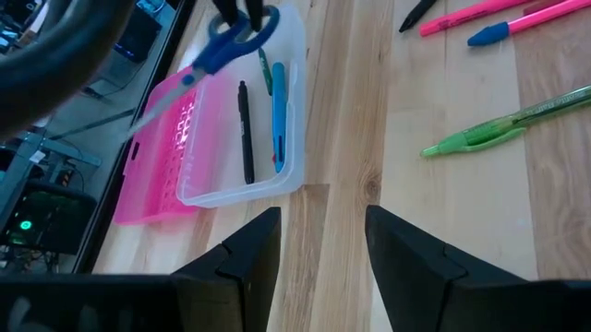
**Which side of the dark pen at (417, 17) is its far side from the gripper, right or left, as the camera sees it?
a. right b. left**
a

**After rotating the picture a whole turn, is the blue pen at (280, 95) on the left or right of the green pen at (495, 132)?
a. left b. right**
a

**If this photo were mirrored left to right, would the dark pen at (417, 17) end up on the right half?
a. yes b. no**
b

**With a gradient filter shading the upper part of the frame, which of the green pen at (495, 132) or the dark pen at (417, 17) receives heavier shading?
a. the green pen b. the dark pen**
b

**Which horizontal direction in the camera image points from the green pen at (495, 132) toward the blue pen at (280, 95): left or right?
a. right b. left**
b

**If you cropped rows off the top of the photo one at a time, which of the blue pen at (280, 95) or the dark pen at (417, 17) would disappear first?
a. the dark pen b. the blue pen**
a

